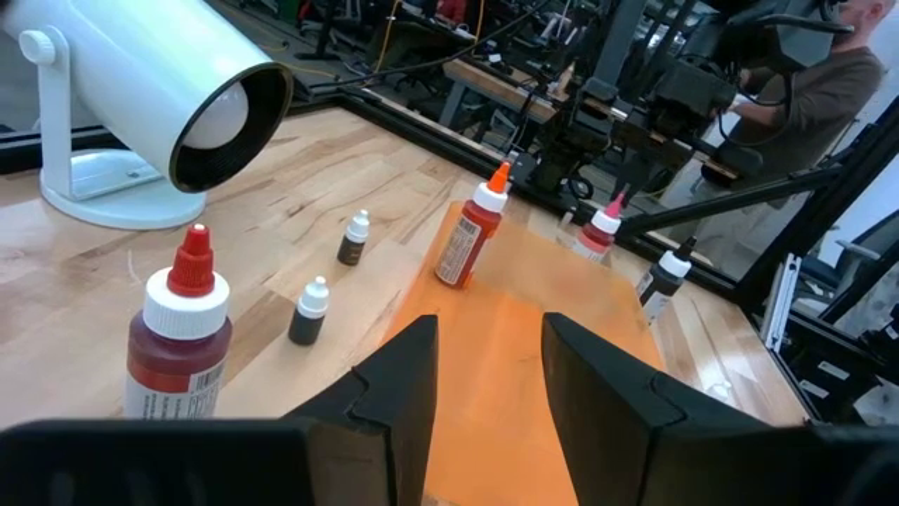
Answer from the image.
[request] If a depth map placed the orange-tipped bottle at 482,211 at the distance where the red bottle at 179,336 really is, would the mapped distance for the orange-tipped bottle at 482,211 be too high or too low?
[reply] too low
[request] From the camera's view, which of left or right makes the statement 'the red bottle at 179,336 lies to the ___ of the orange-tipped bottle at 482,211' true?
[reply] left
[request] If this photo were printed on clear film and viewed from the back, would the red bottle at 179,336 be on the left or right of the orange-tipped bottle at 482,211?
[reply] right
